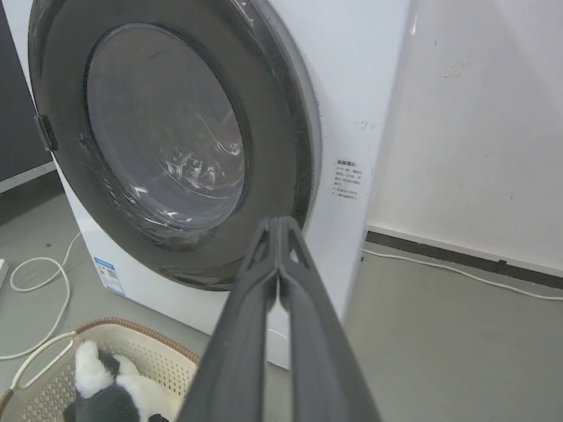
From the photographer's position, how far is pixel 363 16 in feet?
0.821

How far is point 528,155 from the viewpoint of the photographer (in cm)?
69.8

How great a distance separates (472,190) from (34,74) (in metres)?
0.982

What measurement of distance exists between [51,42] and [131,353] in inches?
21.37

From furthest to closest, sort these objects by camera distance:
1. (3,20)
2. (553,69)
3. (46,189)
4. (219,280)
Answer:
(46,189) > (3,20) > (553,69) > (219,280)

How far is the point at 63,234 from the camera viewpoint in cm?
98.9

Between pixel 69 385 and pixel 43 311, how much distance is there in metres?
0.317

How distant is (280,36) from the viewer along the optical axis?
255mm

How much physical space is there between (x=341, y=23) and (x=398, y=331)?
0.684m

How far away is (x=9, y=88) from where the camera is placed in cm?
90.3

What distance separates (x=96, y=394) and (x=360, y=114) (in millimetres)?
566

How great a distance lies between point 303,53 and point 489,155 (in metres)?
0.671

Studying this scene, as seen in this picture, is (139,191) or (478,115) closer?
(139,191)

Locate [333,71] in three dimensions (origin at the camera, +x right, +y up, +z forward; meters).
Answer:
(0.051, 0.137, 0.282)

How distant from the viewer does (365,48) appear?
26.2 centimetres

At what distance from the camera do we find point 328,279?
0.414 meters

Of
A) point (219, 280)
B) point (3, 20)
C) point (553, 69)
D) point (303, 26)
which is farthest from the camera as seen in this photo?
point (3, 20)

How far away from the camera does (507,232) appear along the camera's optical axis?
0.804 m

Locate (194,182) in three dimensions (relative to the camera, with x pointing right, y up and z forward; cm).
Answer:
(-14.6, 4.9, 48.0)

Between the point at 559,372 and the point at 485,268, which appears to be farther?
the point at 485,268

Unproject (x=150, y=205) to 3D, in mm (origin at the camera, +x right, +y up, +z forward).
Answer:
(-240, 11, 519)

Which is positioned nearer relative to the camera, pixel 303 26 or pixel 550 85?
pixel 303 26

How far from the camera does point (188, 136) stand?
1.432 ft
